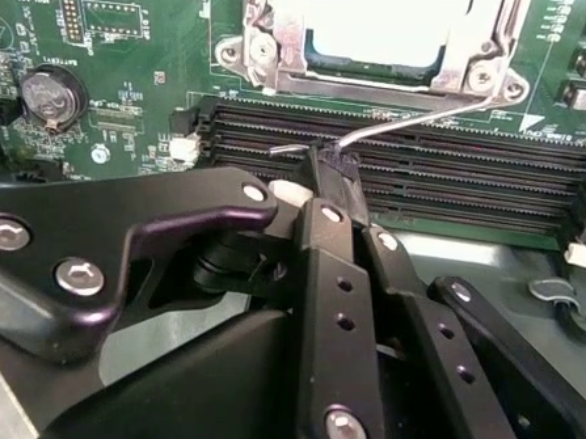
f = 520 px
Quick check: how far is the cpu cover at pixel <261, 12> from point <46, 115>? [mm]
93

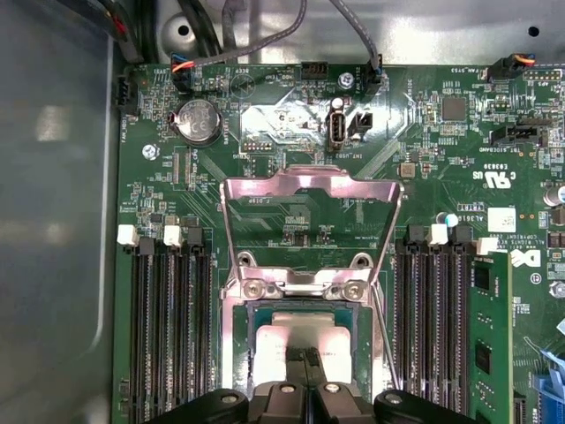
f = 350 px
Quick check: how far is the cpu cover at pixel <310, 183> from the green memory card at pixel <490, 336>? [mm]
101

